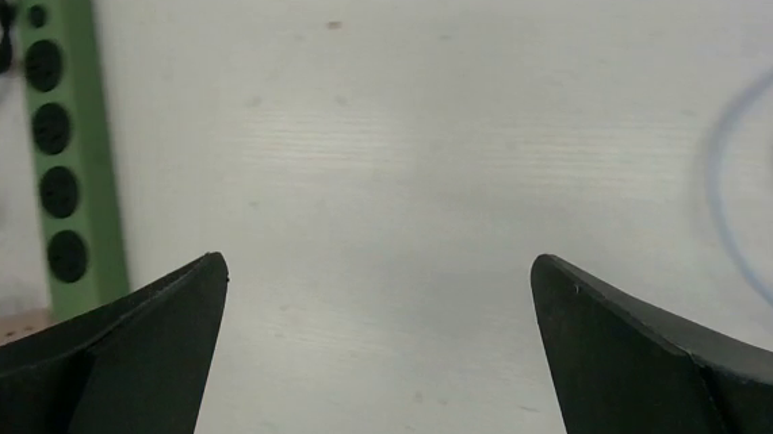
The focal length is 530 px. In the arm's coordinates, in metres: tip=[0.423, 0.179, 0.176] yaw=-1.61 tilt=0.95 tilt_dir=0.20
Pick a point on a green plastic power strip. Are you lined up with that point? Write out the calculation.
Green plastic power strip: pixel (79, 206)
Where the gripper would land if lowered vertically: (468, 246)
Gap right in the image ≈ -0.258 m
Gap up in the image ≈ 0.023 m
Image right, in the arm's axes = (cos(yaw), sin(yaw)) = (cos(-1.61), sin(-1.61)) = (-0.039, -0.999)
Image up, in the arm's axes = (-sin(yaw), cos(yaw)) = (0.999, -0.039)
Move = gap right × image right + gap up × image up = -0.258 × (-0.039, -0.999) + 0.023 × (0.999, -0.039) = (0.033, 0.257) m
New position = tip + move = (0.423, 0.179) + (0.033, 0.257) = (0.456, 0.436) m
Length of the move = √(0.033² + 0.257²) = 0.259 m
Lined up (within 0.02 m)? 0.259 ≥ 0.02, so no
